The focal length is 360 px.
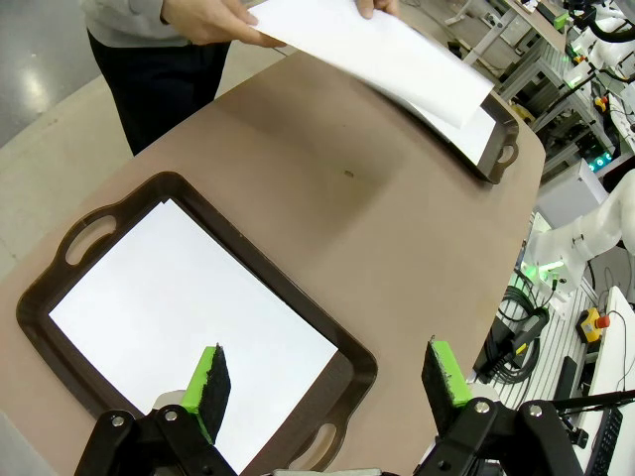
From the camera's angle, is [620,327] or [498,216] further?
[620,327]

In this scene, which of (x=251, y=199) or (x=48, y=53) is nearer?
(x=251, y=199)

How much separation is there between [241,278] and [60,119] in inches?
63.18

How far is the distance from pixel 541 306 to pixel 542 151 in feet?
1.388

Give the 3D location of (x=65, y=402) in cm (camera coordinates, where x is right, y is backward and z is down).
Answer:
(-29.7, -31.9, 19.0)

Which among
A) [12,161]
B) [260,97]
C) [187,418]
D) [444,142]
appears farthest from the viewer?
[12,161]

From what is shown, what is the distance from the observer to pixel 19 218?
3.788 feet

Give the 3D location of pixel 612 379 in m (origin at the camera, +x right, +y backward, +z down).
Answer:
(0.909, -0.767, 0.423)

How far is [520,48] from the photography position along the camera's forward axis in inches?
118.13

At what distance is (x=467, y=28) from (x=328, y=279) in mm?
3552

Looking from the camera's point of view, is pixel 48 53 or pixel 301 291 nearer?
pixel 301 291

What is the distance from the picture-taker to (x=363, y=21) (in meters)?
0.350

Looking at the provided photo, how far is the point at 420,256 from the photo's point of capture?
556mm

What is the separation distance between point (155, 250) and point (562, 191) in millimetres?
2249

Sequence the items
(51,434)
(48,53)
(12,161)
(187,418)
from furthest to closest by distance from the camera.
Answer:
(48,53), (12,161), (51,434), (187,418)

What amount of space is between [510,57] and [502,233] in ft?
10.383

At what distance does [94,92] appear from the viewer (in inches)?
57.52

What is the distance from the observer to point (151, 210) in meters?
0.429

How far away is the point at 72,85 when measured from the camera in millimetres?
1368

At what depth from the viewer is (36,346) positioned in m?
0.313

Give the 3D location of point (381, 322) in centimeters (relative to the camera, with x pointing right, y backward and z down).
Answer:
(9.1, -49.2, 11.5)

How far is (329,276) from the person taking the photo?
49.1 centimetres

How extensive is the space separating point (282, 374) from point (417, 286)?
0.247 m
